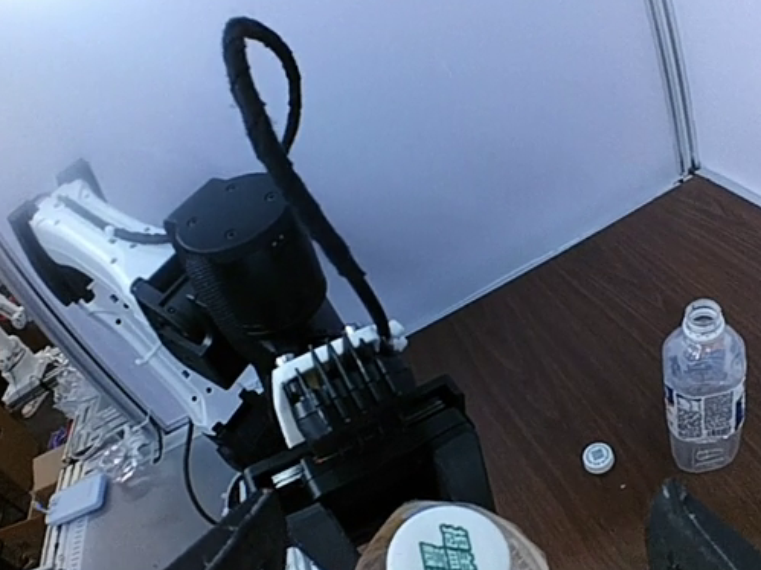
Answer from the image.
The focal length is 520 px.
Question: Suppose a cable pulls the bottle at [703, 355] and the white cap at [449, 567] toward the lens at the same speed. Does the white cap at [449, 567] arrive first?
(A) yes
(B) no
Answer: (A)

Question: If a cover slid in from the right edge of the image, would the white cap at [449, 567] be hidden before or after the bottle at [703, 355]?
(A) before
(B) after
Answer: (B)

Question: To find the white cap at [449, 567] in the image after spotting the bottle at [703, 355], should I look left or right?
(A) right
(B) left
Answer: (B)

